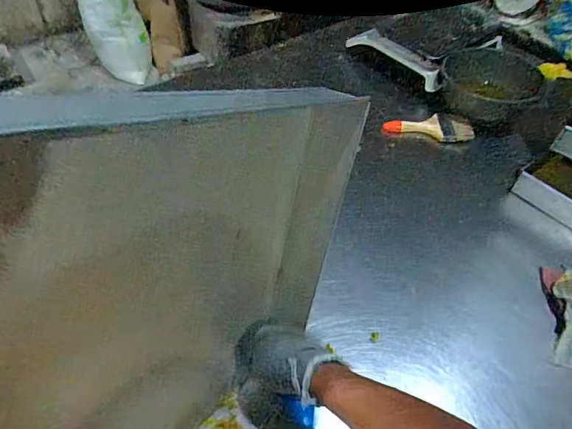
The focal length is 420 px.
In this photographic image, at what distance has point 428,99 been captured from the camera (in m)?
1.19

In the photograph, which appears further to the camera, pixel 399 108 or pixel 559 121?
pixel 399 108

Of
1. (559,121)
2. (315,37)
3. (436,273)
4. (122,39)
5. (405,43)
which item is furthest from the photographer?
(122,39)

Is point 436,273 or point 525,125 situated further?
point 525,125

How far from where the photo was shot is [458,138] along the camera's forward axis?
1.06 meters

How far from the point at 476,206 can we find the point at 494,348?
1.079 feet

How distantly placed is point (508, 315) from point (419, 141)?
46.5 cm

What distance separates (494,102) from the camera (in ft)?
3.35

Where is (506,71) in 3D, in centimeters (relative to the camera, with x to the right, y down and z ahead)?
(61.9, -40.0, 119.0)

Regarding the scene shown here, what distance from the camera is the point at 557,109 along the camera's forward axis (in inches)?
34.62

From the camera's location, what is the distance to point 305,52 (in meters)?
1.41

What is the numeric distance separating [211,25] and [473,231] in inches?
80.31

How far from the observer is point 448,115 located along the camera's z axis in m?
1.11

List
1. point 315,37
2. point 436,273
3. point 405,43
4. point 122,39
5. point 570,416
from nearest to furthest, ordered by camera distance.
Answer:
point 570,416 → point 436,273 → point 405,43 → point 315,37 → point 122,39

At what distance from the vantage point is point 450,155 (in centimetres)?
100.5

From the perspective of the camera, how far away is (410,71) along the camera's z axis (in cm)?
121.8

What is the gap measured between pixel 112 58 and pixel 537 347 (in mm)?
2576

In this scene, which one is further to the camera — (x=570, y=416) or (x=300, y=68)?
(x=300, y=68)

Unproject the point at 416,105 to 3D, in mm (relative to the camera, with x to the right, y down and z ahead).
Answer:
(374, -313, 1220)

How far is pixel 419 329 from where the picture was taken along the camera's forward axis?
0.72m

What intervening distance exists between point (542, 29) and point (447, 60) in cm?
91.9

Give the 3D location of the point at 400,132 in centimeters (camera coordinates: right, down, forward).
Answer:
(28.9, -20.7, 107.0)

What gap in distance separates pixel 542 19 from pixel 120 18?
2.07 m
